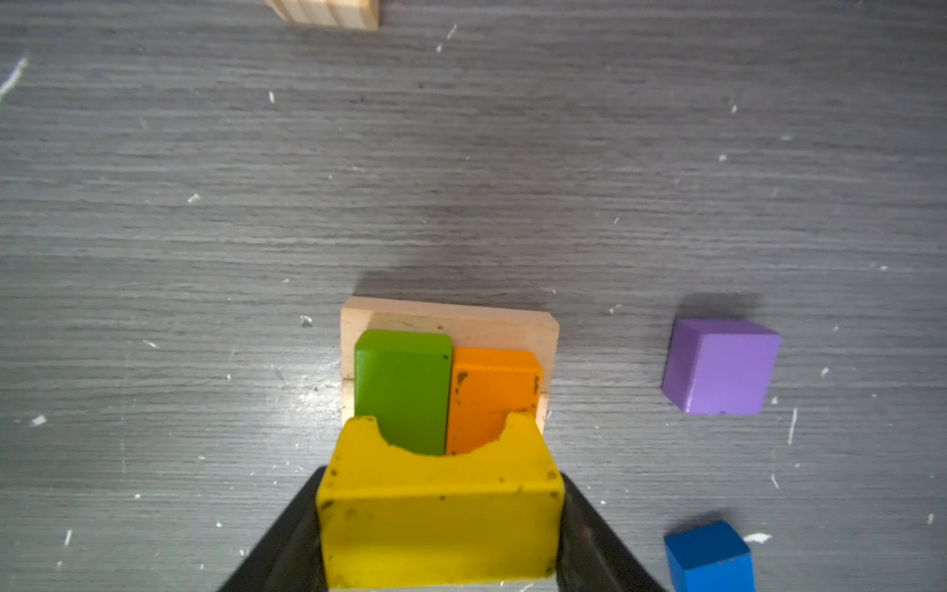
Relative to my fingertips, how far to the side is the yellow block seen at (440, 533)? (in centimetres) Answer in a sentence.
The left/right gap between the gripper fingers and the yellow block seen at (440, 533) measures 0.2 cm to the left.
